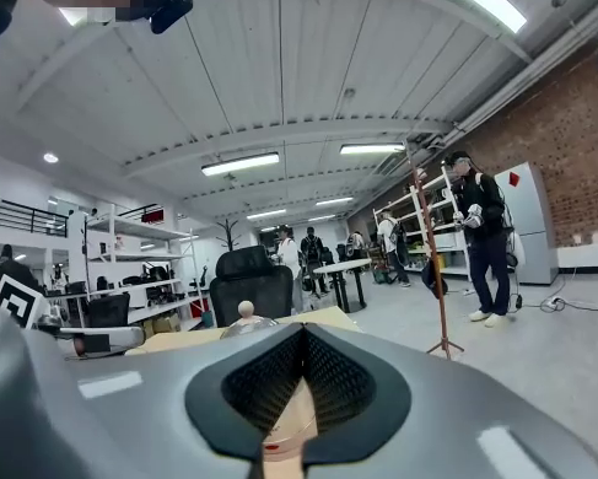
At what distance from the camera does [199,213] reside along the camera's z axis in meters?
4.663

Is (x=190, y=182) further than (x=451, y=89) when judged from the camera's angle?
Yes

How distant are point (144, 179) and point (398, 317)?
4482 millimetres

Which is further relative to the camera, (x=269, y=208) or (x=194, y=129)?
(x=269, y=208)

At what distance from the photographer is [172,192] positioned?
11.348 feet

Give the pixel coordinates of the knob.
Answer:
[242, 311]

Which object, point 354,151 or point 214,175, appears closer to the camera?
point 354,151

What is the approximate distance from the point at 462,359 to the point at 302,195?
4.608m

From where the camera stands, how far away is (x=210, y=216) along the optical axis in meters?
5.163

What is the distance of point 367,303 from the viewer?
2.750m

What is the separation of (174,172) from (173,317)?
91.95 inches

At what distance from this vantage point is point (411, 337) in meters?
1.481

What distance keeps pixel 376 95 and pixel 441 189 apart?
2.259 m

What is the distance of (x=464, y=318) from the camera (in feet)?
4.587

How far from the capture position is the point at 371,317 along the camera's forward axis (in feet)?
7.294

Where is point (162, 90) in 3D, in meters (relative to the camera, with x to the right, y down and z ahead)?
(-1.341, -1.430, 1.278)

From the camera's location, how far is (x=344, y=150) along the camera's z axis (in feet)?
8.359

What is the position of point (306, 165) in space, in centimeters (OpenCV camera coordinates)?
(13.9, -149.2, 356.1)
